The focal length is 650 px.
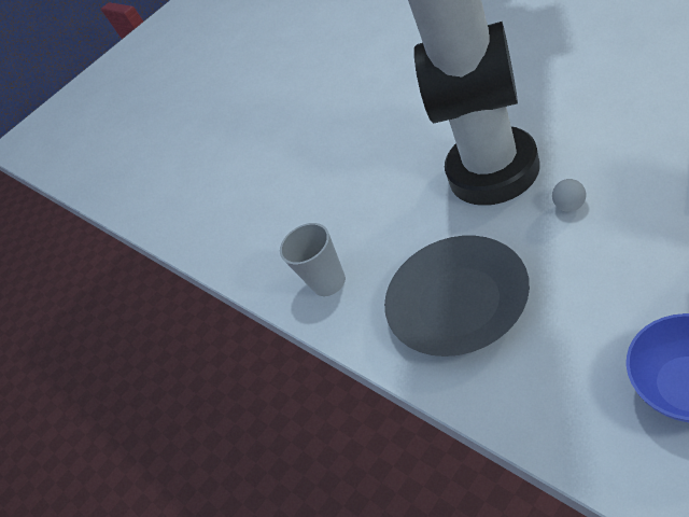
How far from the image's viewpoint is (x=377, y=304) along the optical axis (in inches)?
31.72

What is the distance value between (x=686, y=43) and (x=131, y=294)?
5.899ft

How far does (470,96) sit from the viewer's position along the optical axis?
0.727 meters

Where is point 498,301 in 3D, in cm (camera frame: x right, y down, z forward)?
(17.6, 4.9, 73.7)

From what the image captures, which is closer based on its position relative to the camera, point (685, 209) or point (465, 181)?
point (685, 209)

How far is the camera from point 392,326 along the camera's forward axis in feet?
2.450

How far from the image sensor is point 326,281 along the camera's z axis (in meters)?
0.820

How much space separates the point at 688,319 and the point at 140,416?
5.140 feet

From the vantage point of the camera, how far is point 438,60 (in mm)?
711

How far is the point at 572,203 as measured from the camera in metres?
0.759

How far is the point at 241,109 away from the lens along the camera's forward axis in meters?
1.217

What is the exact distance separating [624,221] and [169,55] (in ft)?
3.598

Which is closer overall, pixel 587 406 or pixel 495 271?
pixel 587 406

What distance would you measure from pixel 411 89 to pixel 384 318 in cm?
44.8

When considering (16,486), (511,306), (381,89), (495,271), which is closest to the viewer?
(511,306)

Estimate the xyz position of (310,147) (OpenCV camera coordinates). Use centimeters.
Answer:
(-5.4, -18.0, 106.5)

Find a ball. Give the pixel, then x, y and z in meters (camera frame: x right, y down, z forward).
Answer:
(568, 195), at (0.265, -0.074, 0.757)

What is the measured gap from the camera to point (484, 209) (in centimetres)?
83.9
